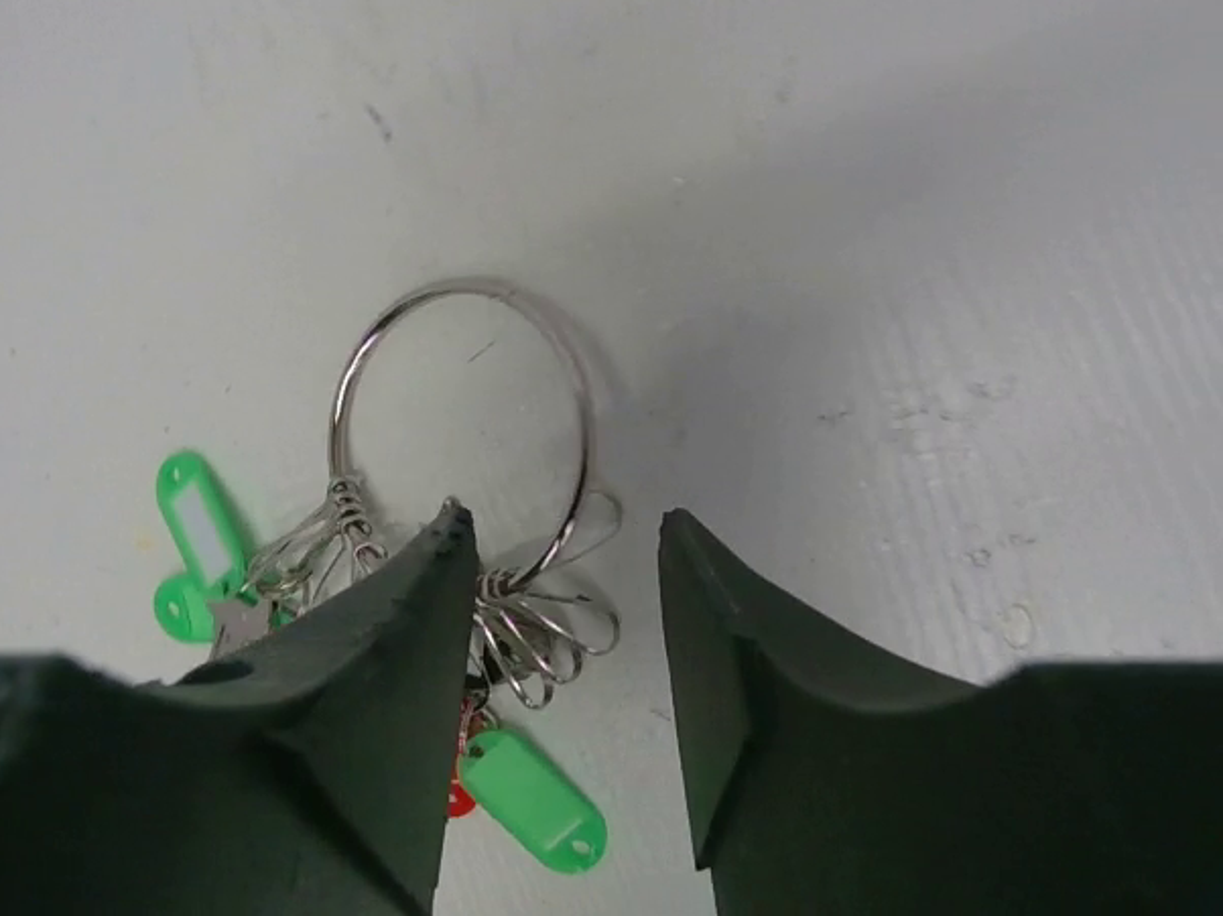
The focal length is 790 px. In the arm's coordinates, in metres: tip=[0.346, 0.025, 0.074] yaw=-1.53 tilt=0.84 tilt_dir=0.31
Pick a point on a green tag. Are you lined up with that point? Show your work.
Green tag: at (512, 778)
Where the gripper would land, going straight down: (633, 485)
Offset right in the image ≈ -0.032 m
Offset up in the image ≈ -0.084 m
Image right, in the arm's axes = (cos(yaw), sin(yaw)) = (cos(-1.53), sin(-1.53)) = (0.041, -0.999)
Image up, in the arm's axes = (-sin(yaw), cos(yaw)) = (0.999, 0.041)
Move = offset right * image right + offset up * image up = -0.032 * (0.041, -0.999) + (-0.084) * (0.999, 0.041) = (-0.085, 0.029) m
New position = tip + move = (0.346, 0.025) + (-0.085, 0.029) = (0.261, 0.054) m
Distance to move = sqrt((-0.085)^2 + 0.029^2) = 0.090 m
Lined up (within 0.02 m)? 0.090 >= 0.02, so no
